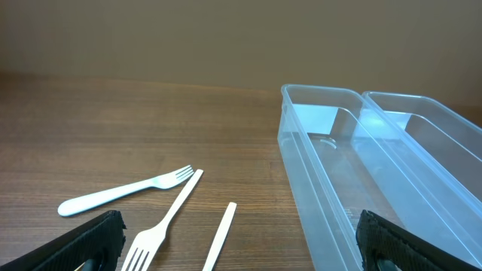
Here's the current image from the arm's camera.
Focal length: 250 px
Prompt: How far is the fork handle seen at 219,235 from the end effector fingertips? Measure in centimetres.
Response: 19.5

